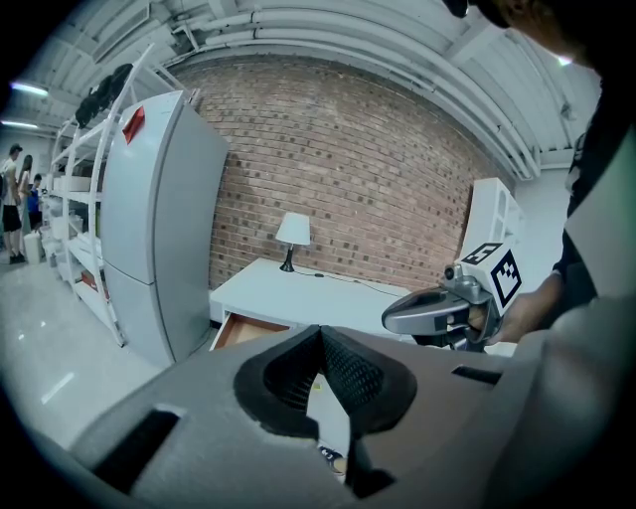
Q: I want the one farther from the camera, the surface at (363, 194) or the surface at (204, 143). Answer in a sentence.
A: Of the surface at (363, 194) and the surface at (204, 143), the camera is farther from the surface at (363, 194).
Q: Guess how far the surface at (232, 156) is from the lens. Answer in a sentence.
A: In camera coordinates, the surface at (232, 156) has a depth of 90.7cm.
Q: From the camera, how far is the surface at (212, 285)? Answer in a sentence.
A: The range from the camera to the surface at (212, 285) is 109.9cm.
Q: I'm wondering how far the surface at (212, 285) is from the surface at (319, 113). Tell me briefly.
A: Straight-line distance, the surface at (319, 113) to the surface at (212, 285): 159.9cm.
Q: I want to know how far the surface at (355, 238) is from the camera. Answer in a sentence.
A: The estimated depth of the surface at (355, 238) from the camera is 108.6cm.
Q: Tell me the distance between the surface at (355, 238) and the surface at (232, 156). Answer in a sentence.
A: In the real scene, the surface at (355, 238) and the surface at (232, 156) are separated by 109.7cm, point to point.
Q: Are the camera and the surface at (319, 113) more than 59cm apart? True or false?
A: true
